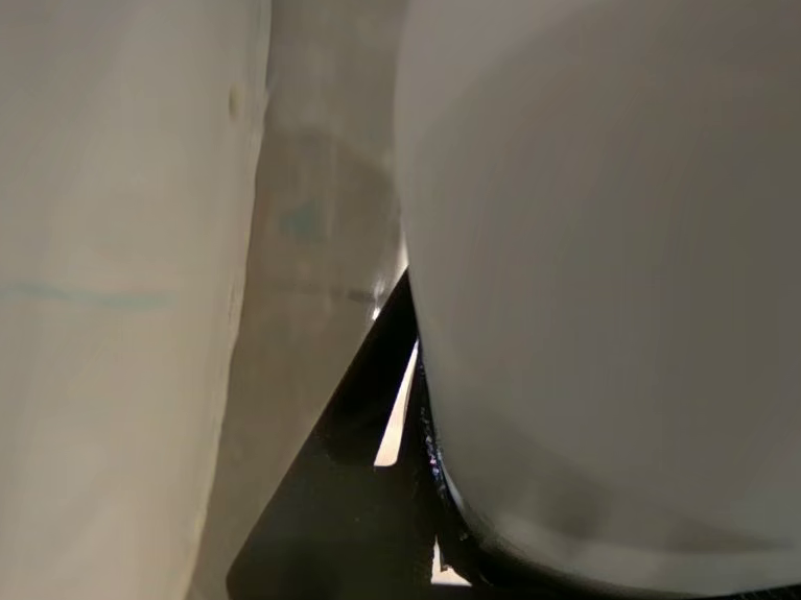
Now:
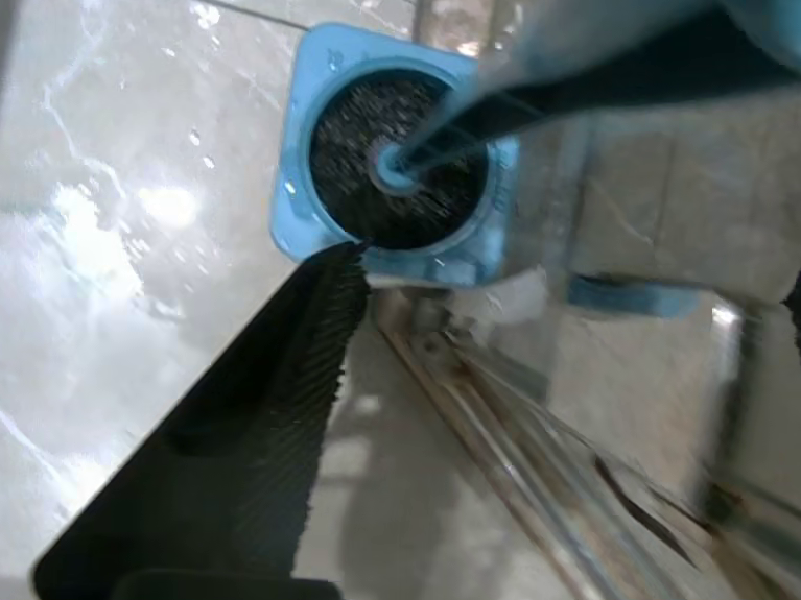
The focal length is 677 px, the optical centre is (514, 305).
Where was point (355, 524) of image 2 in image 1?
out of view
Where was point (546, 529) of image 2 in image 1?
out of view
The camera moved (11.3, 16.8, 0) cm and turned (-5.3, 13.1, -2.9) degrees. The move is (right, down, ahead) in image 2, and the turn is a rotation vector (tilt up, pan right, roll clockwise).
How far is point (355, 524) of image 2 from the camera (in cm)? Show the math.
In image 1: out of view, so can't triangulate
Estimated depth ≈ 46.3 cm
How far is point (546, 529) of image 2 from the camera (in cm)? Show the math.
In image 1: out of view, so can't triangulate
Estimated depth ≈ 47.2 cm
